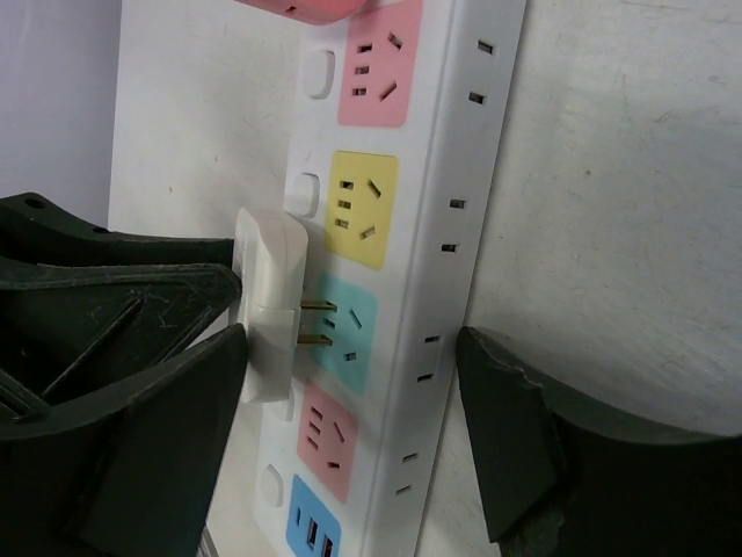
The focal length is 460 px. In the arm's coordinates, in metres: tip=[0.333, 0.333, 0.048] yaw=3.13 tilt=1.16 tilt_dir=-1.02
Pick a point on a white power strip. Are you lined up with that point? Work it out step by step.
White power strip: at (346, 457)
Going straight down, the gripper lands at: (352, 335)
Error right in the image ≈ -0.004 m
Error up in the image ≈ -0.041 m
Image right, in the arm's axes = (cos(yaw), sin(yaw)) = (cos(3.13), sin(3.13)) = (-1.000, 0.012)
Image up, in the arm's axes = (-sin(yaw), cos(yaw)) = (-0.012, -1.000)
Move = error right × image right + error up × image up = -0.004 × (-1.000, 0.012) + (-0.041) × (-0.012, -1.000) = (0.004, 0.041) m
Goal = tip + move = (0.333, 0.333) + (0.004, 0.041) = (0.337, 0.374) m
Distance to move = √(0.004² + 0.041²) = 0.041 m
Lined up (within 0.02 m)? 0.041 ≥ 0.02, so no
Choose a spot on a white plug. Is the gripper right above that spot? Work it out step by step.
White plug: at (271, 243)
Going straight down, the gripper lands at: (352, 335)
Error right in the image ≈ -0.009 m
Error up in the image ≈ 0.030 m
Image right, in the arm's axes = (cos(yaw), sin(yaw)) = (cos(3.13), sin(3.13)) = (-1.000, 0.012)
Image up, in the arm's axes = (-sin(yaw), cos(yaw)) = (-0.012, -1.000)
Move = error right × image right + error up × image up = -0.009 × (-1.000, 0.012) + 0.030 × (-0.012, -1.000) = (0.009, -0.030) m
Goal = tip + move = (0.333, 0.333) + (0.009, -0.030) = (0.342, 0.303) m
Distance to move = √(0.009² + (-0.030)²) = 0.031 m
Lined up (within 0.02 m)? 0.031 ≥ 0.02, so no
